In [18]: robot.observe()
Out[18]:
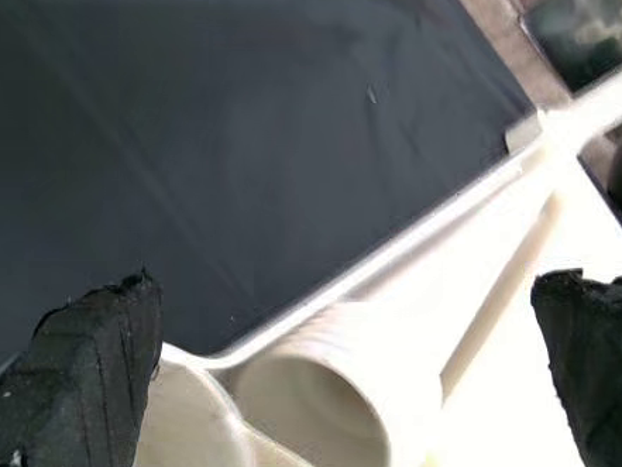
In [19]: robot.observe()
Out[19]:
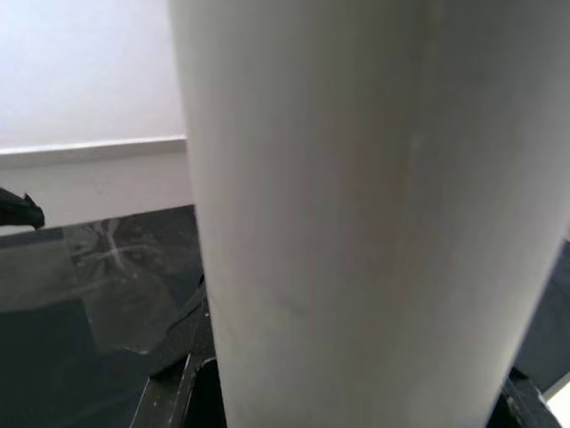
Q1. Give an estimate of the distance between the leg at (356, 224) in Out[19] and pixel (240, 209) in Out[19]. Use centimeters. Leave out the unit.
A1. 1.6

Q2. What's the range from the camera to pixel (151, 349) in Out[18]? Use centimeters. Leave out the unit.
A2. 9.8

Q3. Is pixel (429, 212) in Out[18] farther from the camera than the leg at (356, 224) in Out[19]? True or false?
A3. True.

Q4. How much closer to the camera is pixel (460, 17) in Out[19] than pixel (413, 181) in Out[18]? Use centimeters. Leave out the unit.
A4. 27.3

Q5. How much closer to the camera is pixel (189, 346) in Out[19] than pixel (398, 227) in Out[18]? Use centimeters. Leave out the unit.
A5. 20.7

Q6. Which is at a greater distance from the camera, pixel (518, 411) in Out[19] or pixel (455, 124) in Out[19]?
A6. pixel (518, 411) in Out[19]

